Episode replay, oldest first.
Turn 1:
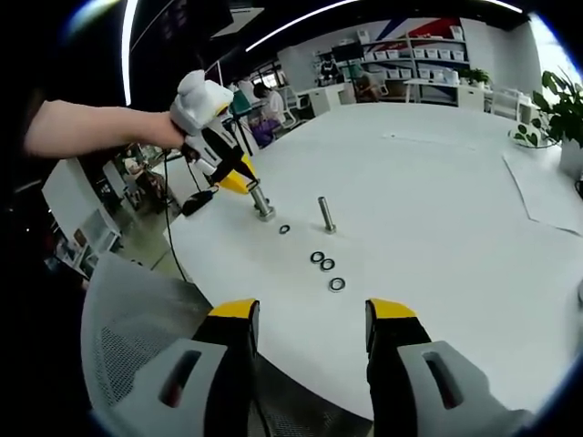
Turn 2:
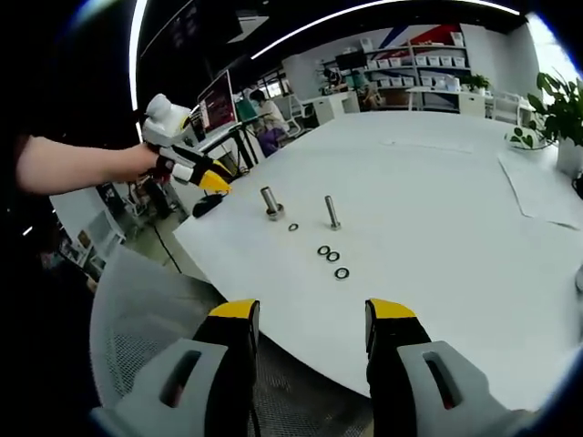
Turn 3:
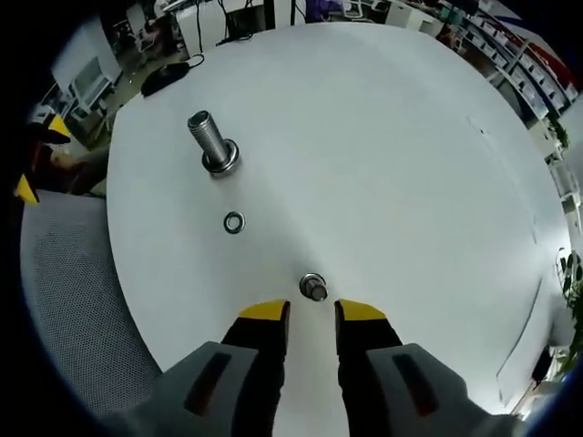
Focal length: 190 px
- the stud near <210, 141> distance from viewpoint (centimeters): 12.8
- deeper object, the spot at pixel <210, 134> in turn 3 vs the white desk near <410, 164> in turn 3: white desk near <410, 164> in turn 3
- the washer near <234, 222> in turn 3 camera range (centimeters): 15.6
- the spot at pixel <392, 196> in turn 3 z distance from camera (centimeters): 16.8
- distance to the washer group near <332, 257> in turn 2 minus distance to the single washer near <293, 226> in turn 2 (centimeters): -8.6
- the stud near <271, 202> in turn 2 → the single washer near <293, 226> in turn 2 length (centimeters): 6.3
